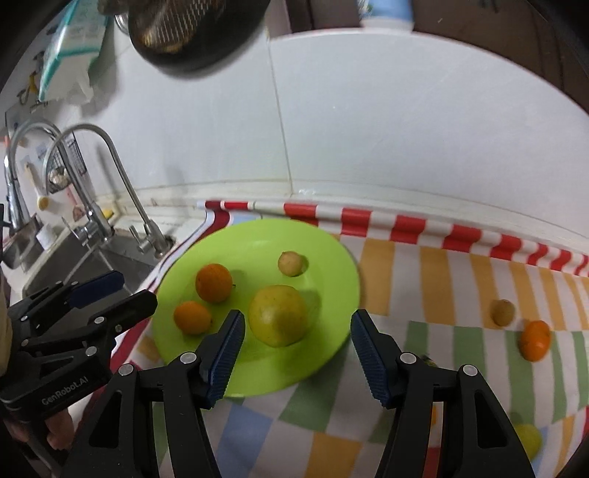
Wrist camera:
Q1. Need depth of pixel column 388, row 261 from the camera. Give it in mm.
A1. It's 245 millimetres away.

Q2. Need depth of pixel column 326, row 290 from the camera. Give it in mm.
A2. It's 214 millimetres away.

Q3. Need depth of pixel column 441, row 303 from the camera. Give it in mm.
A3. It's 192 millimetres away.

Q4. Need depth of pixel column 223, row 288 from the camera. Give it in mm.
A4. It's 211 millimetres away.

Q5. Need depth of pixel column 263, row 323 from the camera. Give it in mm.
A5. It's 163 millimetres away.

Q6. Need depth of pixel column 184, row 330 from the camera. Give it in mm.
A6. It's 187 millimetres away.

